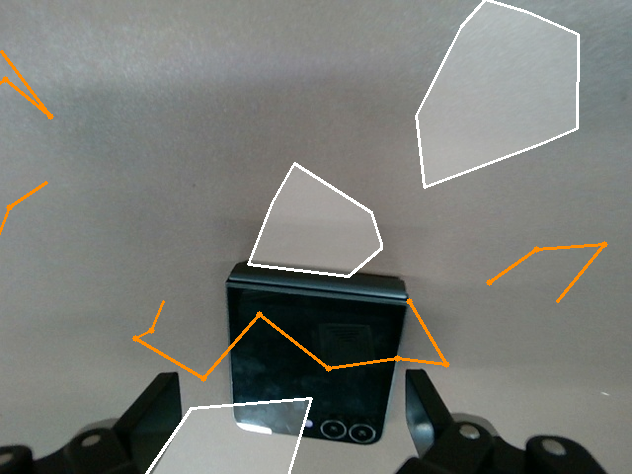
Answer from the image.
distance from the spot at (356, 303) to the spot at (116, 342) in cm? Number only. 12
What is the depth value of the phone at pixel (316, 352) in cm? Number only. 16
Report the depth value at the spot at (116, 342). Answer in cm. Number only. 18
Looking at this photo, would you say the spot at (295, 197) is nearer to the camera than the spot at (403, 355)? Yes
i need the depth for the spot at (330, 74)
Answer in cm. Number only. 13
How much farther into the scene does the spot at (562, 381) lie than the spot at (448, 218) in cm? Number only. 2
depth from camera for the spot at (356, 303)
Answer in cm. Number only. 15
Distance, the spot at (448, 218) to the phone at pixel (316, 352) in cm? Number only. 7
